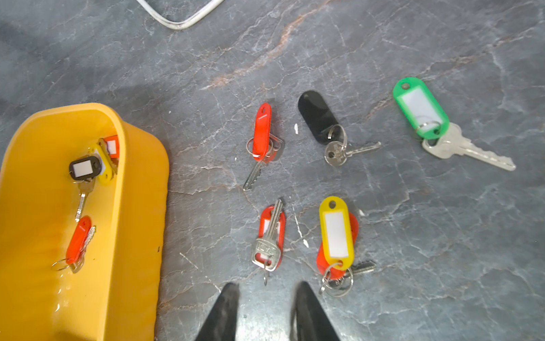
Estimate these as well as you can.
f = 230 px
Query: If you measured straight from the spot at pixel column 239, row 339 to the spot at pixel column 331, row 236 with a ruler, what would you get?
A: 4 cm
B: 11 cm
C: 7 cm
D: 19 cm
Result: B
Query: The spot at pixel column 102, row 311: more than 38 cm from the lens or not?
A: No
B: Yes
Result: A
Query: Out of the spot at pixel column 78, row 232 and the spot at pixel column 419, row 67, which is closer in?
A: the spot at pixel column 419, row 67
B: the spot at pixel column 78, row 232
Result: A
Query: Find the distance between the spot at pixel column 239, row 339 and the camera.
A: 34 cm
B: 107 cm
C: 61 cm
D: 20 cm
Result: D
Query: In this photo, does the spot at pixel column 437, row 9 lie less than 10 cm from the point the shot was taken from?
A: No
B: Yes
Result: A
Query: Quick one: depth of the spot at pixel column 331, row 236?
A: 8 cm
B: 4 cm
C: 2 cm
D: 17 cm
Result: D
